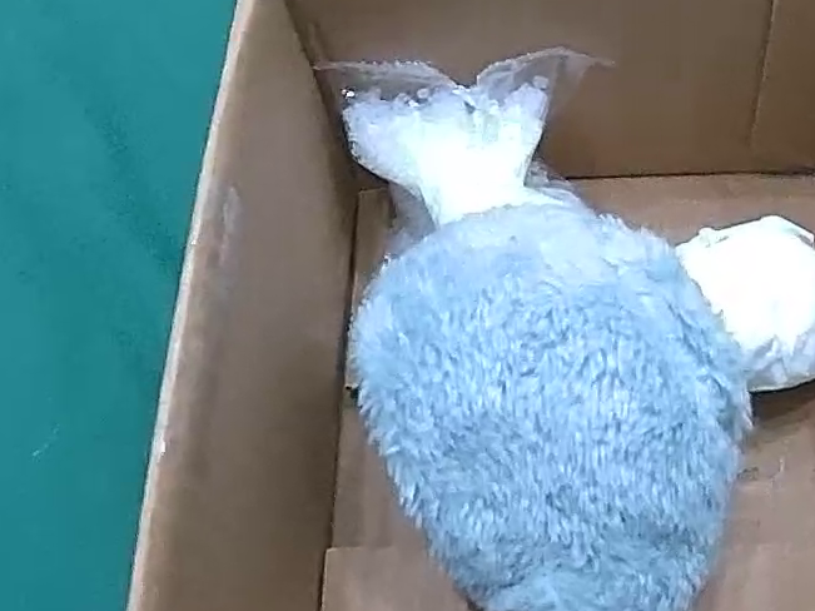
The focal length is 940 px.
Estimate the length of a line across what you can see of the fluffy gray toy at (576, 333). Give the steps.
Real size ≈ 6.6 cm
Opposite edges: (383, 460), (682, 265)
Size in the image = sqrt((682 - 383)^2 + (460 - 265)^2) = 357 px
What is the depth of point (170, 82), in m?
0.34
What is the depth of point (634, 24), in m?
0.20
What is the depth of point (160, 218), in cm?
30.9
